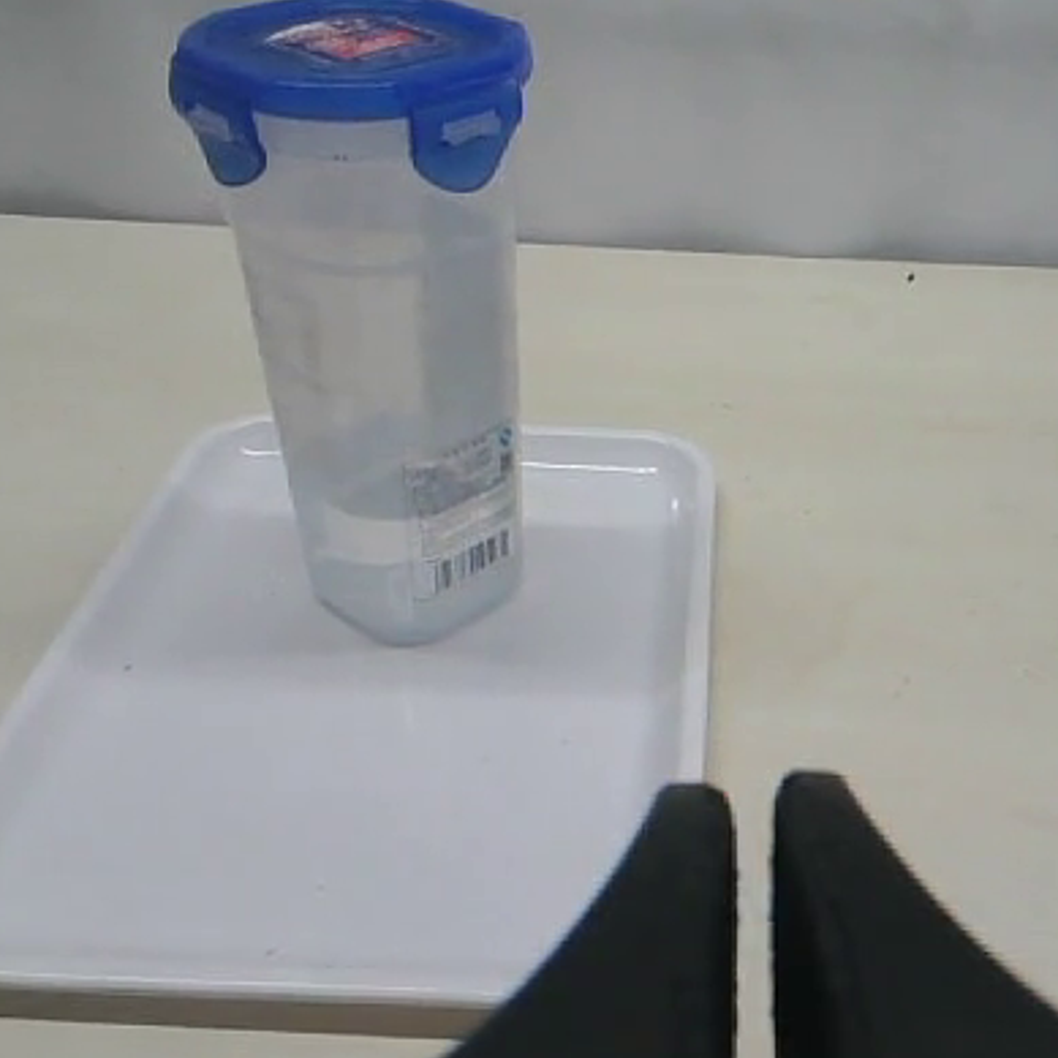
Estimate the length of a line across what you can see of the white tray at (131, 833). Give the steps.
True span: about 20.2 cm
Edge pixels: (9, 711), (708, 739)
Span in the image = sqrt((708 - 9)^2 + (739 - 711)^2) = 700 px
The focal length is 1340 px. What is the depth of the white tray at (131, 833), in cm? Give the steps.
Distance from the camera = focal length * true span / span in the image = 1340 * 20.2 / 700 = 38.7 cm
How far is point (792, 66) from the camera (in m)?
0.66
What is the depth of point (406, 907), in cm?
34.9
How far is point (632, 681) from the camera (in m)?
0.43
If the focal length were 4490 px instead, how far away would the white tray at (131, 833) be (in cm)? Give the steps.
Distance from the camera = focal length * true span / span in the image = 4490 * 20.2 / 700 = 129.6 cm
